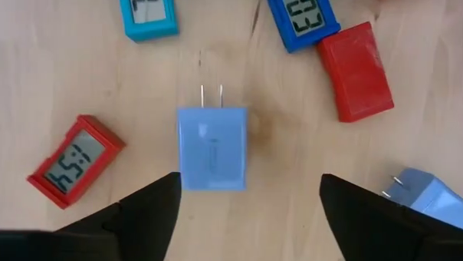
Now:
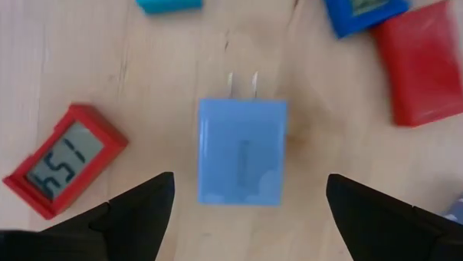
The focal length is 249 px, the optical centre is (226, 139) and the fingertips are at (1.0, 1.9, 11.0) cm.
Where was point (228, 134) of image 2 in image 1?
[200, 135]
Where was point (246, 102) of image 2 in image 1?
[213, 110]
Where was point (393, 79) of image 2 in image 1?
[334, 85]
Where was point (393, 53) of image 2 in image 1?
[333, 64]
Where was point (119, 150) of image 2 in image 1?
[118, 151]
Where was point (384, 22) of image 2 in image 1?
[323, 40]
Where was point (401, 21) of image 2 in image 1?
[336, 39]
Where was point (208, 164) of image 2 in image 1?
[187, 161]
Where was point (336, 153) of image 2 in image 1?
[294, 146]
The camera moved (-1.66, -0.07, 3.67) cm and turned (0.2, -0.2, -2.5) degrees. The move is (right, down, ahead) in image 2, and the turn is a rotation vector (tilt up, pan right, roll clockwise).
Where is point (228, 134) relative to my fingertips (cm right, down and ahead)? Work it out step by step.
Match in image 1: (200, 135)
Lens distortion: small
Corrected for the turn = (200, 135) rotated by (-0.2, 0.2, 2.5) degrees = (201, 135)
Disparity in x = 201 - 228 = -27 px
Pixels from centre = 201 - 226 = -25 px
Depth = (focal length · move right - pixels from centre · move ahead) / disparity = (249 · (-1.66) - (-25) · 3.67) / (-27) = (-413.34 - (-91.75)) / (-27) = -321.59 / (-27) = 11.9 cm
Right of the camera = (x - centre x) · depth / focal length = (228 - 226) · 11.9 / 249 = 0.1 cm
Down from the camera = (y - centre y) · depth / focal length = (134 - 139) · 11.9 / 249 = -0.2 cm
From the fingertips = (right, down, depth) - fingertips = (0.1, -0.2, 11.9) - (1.0, 1.9, 11.0) = (-0.9, -2.1, 0.9) cm
Between the fingers? no
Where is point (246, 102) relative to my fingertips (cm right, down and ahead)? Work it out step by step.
Match in image 1: (213, 110)
Lens distortion: small
Corrected for the turn = (213, 110) rotated by (-0.2, 0.2, 2.5) degrees = (215, 110)
Disparity in x = 215 - 246 = -31 px
Pixels from centre = 215 - 226 = -11 px
Depth = (focal length · move right - pixels from centre · move ahead) / disparity = (249 · (-1.66) - (-11) · 3.67) / (-31) = (-413.34 - (-40.37)) / (-31) = -372.97 / (-31) = 12.0 cm
Right of the camera = (x - centre x) · depth / focal length = (246 - 226) · 12.0 / 249 = 1.0 cm
Down from the camera = (y - centre y) · depth / focal length = (102 - 139) · 12.0 / 249 = -1.8 cm
From the fingertips = (right, down, depth) - fingertips = (1.0, -1.8, 12.0) - (1.0, 1.9, 11.0) = (0.0, -3.7, 1.0) cm
Between the fingers? no
